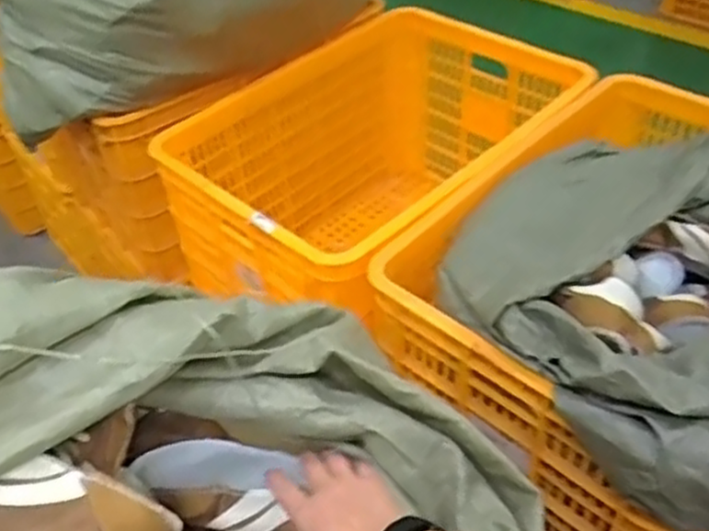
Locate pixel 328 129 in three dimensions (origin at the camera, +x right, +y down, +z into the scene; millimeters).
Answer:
(-48, -253, 1371)

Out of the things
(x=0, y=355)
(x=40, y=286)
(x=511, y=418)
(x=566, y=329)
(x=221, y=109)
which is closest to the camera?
(x=0, y=355)

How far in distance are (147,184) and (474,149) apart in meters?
0.657

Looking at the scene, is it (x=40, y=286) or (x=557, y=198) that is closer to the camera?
(x=40, y=286)

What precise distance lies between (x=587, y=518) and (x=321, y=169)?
784 millimetres

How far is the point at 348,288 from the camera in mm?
900

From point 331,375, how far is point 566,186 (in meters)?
0.443

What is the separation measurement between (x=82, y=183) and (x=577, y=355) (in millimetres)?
1083

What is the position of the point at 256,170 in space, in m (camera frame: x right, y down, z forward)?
(-0.170, -0.165, 1.268)

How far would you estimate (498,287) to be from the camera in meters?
0.825

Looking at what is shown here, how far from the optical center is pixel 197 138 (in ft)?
3.734

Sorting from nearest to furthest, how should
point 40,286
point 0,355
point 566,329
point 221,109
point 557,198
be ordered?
point 0,355, point 40,286, point 566,329, point 557,198, point 221,109

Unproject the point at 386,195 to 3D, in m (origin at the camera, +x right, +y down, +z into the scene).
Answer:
(0.068, -0.150, 1.572)

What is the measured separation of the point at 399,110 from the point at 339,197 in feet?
0.727

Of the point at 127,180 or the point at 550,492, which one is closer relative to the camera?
the point at 550,492

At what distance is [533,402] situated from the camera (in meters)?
0.772

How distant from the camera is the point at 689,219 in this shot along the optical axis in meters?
0.934

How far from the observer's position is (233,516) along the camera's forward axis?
63.2 centimetres

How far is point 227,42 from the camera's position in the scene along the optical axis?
115.8cm

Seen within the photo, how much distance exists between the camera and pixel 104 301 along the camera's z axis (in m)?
0.555

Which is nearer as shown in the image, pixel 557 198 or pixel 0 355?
pixel 0 355

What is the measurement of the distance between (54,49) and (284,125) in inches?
15.61

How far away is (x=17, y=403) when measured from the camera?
486mm
